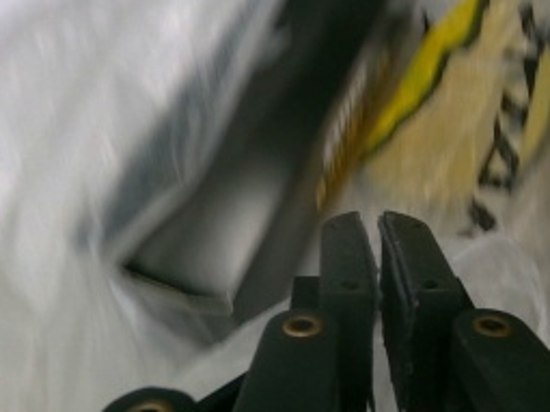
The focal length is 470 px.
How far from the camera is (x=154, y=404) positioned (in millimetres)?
60

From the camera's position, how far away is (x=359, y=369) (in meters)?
0.075

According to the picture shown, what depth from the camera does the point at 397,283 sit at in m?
0.082

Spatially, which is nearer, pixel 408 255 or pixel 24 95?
pixel 408 255

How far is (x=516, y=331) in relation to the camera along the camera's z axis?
0.065 metres

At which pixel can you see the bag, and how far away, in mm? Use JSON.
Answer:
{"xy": [31, 287], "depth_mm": 192}

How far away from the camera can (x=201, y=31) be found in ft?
0.856

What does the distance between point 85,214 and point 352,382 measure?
16.2cm

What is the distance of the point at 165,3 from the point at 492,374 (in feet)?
0.885

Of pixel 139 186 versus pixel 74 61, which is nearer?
pixel 139 186

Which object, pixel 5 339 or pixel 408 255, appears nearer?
pixel 408 255

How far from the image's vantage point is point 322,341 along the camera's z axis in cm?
6.7

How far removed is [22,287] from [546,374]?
0.622 feet

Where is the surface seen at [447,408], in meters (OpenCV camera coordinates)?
(0.027, 0.032, 0.070)

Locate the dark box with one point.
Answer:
(246,180)

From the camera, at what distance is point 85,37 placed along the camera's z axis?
262 mm

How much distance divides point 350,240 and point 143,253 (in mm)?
64

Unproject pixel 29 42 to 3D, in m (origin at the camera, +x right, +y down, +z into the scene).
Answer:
(-0.127, -0.085, 0.262)

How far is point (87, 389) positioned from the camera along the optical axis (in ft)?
0.572
